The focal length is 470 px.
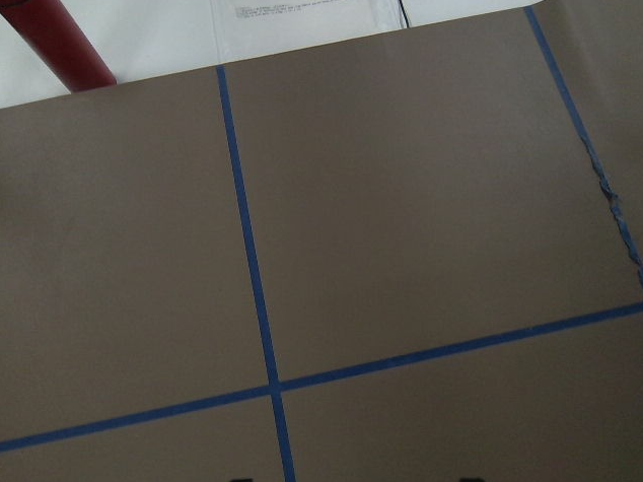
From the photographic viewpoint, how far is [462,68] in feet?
1.891

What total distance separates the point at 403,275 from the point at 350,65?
0.268 meters

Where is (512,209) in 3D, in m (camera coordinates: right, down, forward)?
(0.211, -0.035, 0.521)

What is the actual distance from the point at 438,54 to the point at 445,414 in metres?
0.419

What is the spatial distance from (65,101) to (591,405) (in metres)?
0.671

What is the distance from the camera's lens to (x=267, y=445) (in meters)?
0.455

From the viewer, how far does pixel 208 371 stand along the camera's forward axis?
475 millimetres

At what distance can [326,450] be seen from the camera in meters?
0.453

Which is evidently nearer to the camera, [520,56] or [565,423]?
[565,423]

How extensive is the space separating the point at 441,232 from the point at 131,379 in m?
0.357

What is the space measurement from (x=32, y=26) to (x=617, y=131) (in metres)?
0.658

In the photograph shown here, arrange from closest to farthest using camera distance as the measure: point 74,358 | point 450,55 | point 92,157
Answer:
point 74,358, point 92,157, point 450,55

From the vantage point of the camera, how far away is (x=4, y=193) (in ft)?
1.757

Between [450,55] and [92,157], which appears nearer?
[92,157]

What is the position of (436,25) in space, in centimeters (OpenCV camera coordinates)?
(14.5, -27.1, 59.5)

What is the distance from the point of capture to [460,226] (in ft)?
1.695

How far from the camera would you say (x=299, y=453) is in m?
0.452

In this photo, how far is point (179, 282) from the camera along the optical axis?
19.80 inches

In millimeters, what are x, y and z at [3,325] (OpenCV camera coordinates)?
(-333, 88, 492)

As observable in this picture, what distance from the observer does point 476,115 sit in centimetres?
55.7

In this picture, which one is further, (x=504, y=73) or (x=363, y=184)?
(x=504, y=73)

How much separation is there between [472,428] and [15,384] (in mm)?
457

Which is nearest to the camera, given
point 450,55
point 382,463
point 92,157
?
point 382,463
